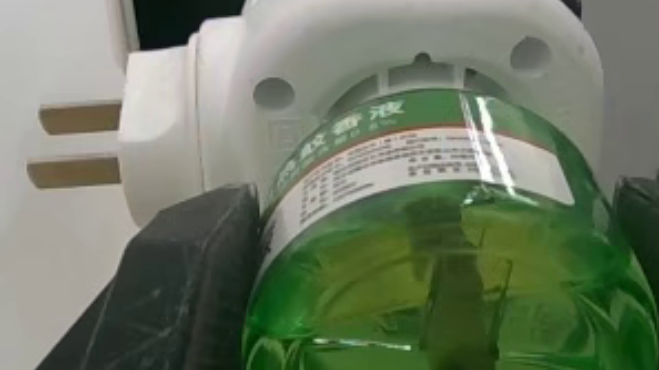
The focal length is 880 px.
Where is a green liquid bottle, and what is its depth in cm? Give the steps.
Location: (451, 333)
Opposite edges: (251, 303), (653, 303)
Size in pixels = 653 − 251 = 402 px
Physical size ≈ 3.8 cm
Depth = focal length × physical size ÷ size in pixels = 880 × 3.8 ÷ 402 = 8.3 cm
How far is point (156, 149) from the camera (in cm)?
13.2
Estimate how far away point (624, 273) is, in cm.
8.1
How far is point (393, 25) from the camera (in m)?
0.116
